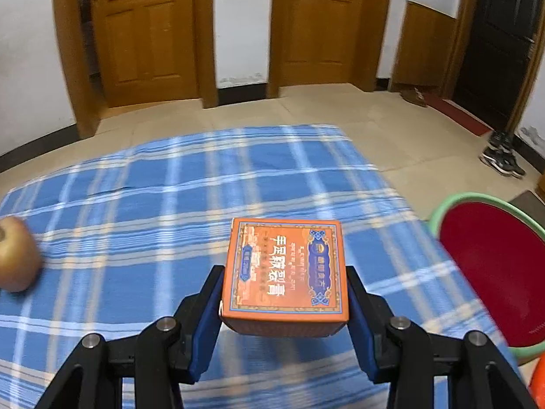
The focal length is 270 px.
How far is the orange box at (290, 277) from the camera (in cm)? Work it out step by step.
True span ≈ 4.6 cm
Edges: (224, 276), (345, 279)
Span in the image = √((345 - 224)² + (279 - 276)²) = 121 px
Depth = focal length · true span / span in the image = 270 · 4.6 / 121 = 10.3 cm
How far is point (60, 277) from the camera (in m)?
0.175
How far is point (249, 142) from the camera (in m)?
0.330
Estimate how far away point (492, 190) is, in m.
1.232
